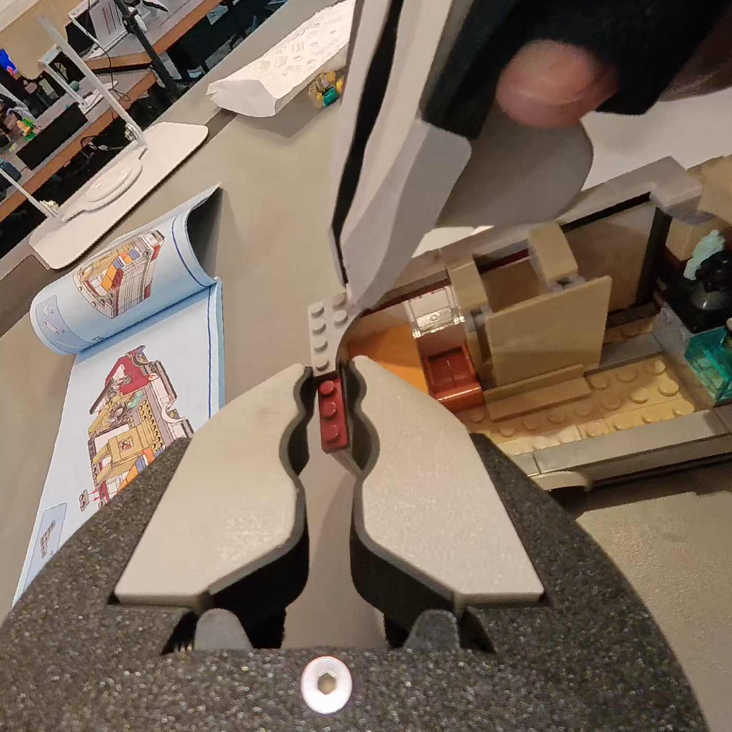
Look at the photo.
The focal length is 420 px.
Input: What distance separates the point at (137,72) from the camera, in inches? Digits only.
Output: 59.8
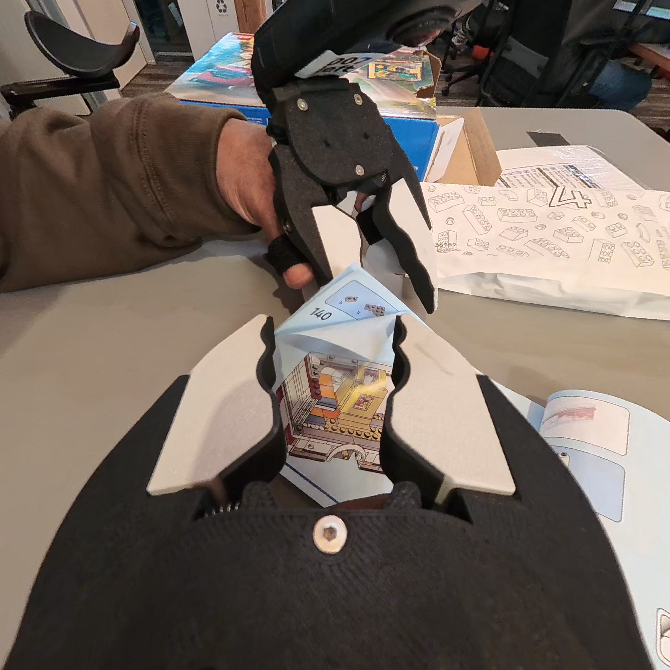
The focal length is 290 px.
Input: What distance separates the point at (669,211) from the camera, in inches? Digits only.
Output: 9.4
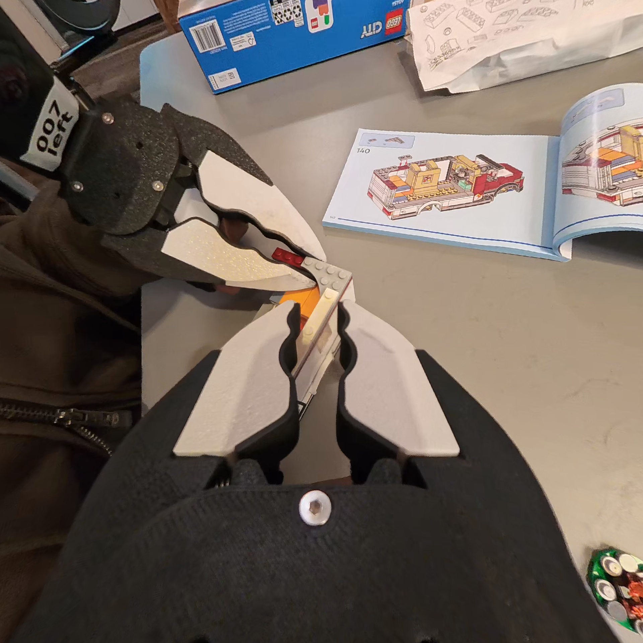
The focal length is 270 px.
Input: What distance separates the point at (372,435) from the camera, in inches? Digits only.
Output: 2.6
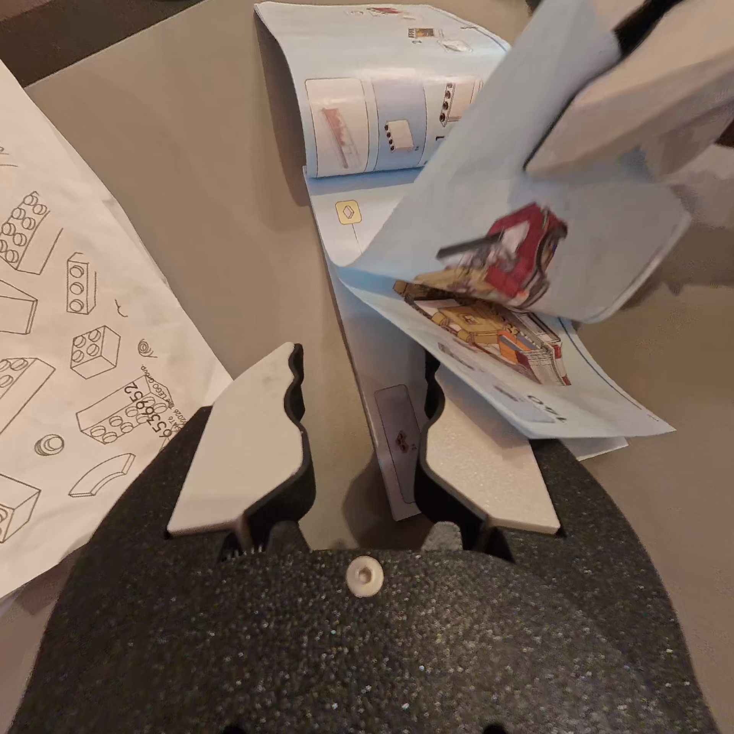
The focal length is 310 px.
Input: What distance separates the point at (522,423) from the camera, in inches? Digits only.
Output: 3.2
